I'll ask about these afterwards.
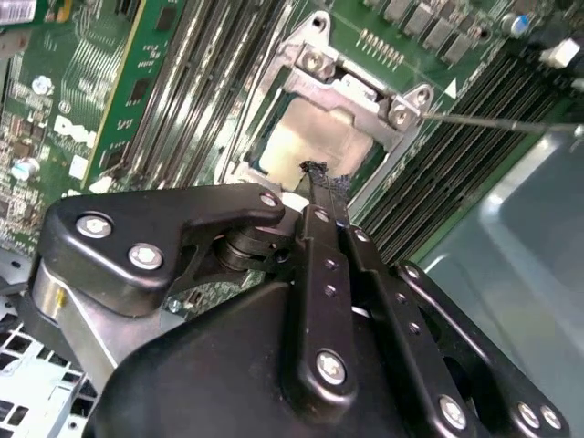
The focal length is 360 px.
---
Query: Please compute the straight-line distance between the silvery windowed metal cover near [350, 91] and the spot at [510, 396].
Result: Roughly 122 mm
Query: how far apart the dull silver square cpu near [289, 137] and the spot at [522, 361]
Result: Roughly 130 mm
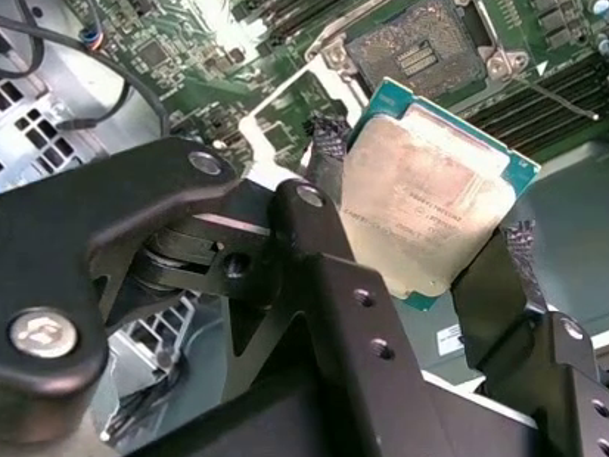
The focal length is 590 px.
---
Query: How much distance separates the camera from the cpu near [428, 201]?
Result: Roughly 140 mm
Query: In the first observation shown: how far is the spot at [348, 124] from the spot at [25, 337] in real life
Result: Roughly 247 mm
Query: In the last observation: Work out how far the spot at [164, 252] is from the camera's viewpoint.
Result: Roughly 105 mm
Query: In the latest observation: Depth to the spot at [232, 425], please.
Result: Roughly 65 mm
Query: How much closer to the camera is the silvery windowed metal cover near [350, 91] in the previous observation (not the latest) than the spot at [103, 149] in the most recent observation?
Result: 225 mm
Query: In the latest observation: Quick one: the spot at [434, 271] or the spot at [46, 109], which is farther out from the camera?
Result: The spot at [46, 109]
